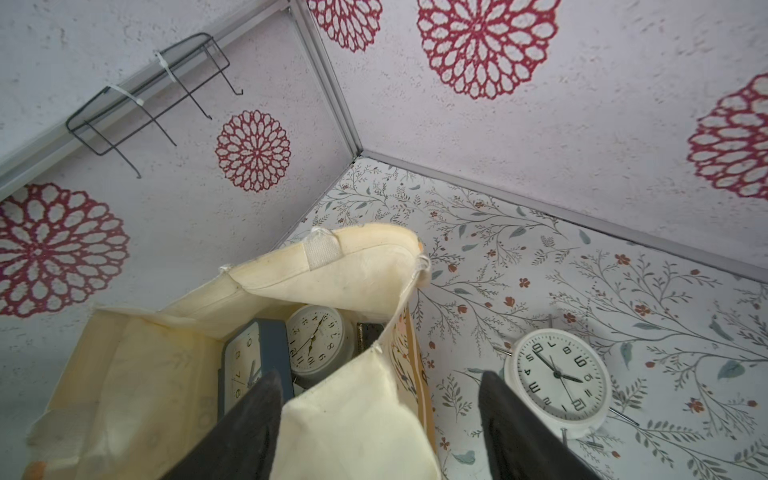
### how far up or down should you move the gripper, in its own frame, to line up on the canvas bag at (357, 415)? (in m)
The gripper should go 0.109 m down.

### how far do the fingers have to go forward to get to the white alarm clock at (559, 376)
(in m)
That'd be 0.159 m.

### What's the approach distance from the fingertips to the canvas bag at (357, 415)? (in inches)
2.3 in more.

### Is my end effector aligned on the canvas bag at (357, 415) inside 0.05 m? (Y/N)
N

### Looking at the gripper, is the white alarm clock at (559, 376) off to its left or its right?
That's right.

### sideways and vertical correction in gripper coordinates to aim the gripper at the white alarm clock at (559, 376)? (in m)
Move 0.215 m right and 0.201 m down.

